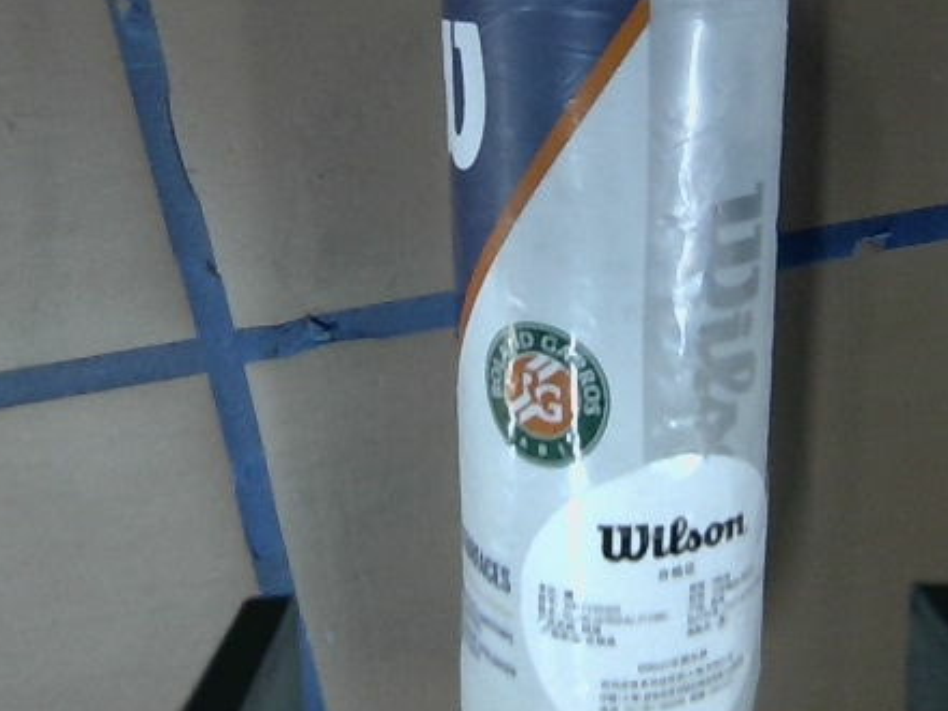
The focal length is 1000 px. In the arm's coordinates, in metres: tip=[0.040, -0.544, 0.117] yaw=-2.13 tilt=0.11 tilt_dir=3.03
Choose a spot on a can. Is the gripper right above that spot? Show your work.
Can: at (615, 42)
Spot straight below the gripper: (570, 496)
Gap right in the picture ≈ 0.009 m
Gap up in the picture ≈ 0.092 m
Picture right, in the arm's axes = (cos(yaw), sin(yaw)) = (cos(-2.13), sin(-2.13)) = (-0.531, -0.848)
Picture up, in the arm's axes = (-sin(yaw), cos(yaw)) = (0.848, -0.531)
Move = gap right · picture right + gap up · picture up = 0.009 · (-0.531, -0.848) + 0.092 · (0.848, -0.531) = (0.073, -0.056) m
New position = tip + move = (0.040, -0.544) + (0.073, -0.056) = (0.113, -0.600) m
Distance to move = √(0.073² + (-0.056)²) = 0.092 m
Lined up (within 0.02 m)? 0.092 ≥ 0.02, so no
